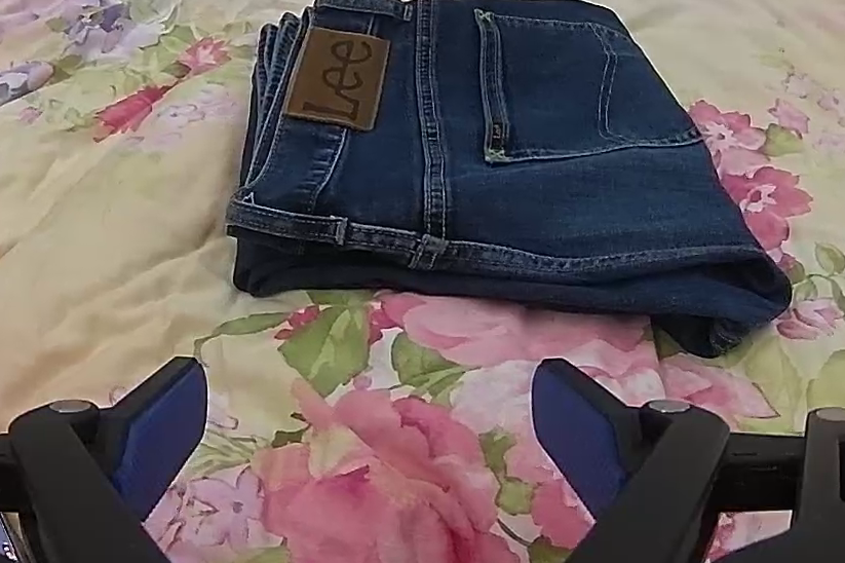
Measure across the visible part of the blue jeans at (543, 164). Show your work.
Actual size ≈ 27.4 cm
Edge pixels: (248, 125), (721, 188)
Size in the image = √((721 − 248)² + (188 − 125)²) = 477 px
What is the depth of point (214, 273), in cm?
39.4
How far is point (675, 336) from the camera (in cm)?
34.6
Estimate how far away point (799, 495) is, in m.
0.072
